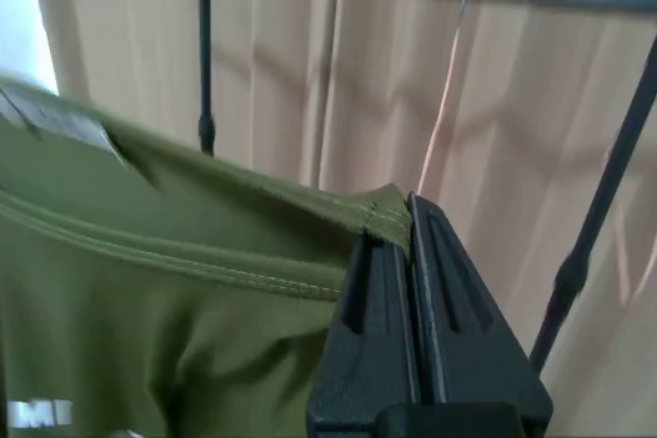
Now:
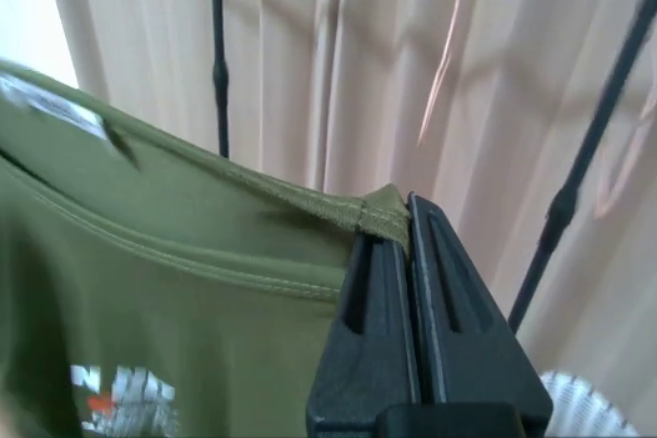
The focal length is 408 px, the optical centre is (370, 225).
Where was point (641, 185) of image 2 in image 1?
[649, 246]
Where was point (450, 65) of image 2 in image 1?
[445, 121]
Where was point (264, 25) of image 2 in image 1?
[255, 83]
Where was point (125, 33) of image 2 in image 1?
[116, 89]
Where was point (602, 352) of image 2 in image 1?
[618, 427]
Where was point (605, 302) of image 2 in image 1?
[617, 371]
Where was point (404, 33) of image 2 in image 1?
[396, 89]
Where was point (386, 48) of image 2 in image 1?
[379, 105]
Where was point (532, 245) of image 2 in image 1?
[536, 308]
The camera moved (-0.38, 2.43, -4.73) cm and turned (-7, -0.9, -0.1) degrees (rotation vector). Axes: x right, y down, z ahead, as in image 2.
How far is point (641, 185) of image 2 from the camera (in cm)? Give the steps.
Same point in image 1: (649, 246)
Lens distortion: small
Corrected for the turn = (649, 246) rotated by (7, 0.9, 0.1) degrees = (659, 197)
Disparity in x = 659 − 641 = 18 px
Pixels from centre = 659 − 370 = 289 px
Depth = (focal length × move right − pixels from centre × move ahead) ÷ disparity = (408 × (-0.38) − 289 × (-4.73)) ÷ 18 = (-155.04 − (-1366.97)) ÷ 18 = 1211.93 ÷ 18 = 67.3 cm
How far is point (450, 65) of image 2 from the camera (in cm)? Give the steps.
Same point in image 1: (445, 121)
Lens distortion: small
Corrected for the turn = (445, 121) rotated by (7, 0.9, 0.1) degrees = (455, 66)
Disparity in x = 455 − 450 = 5 px, too small to triangulate
Depth ≈ 73.1 cm
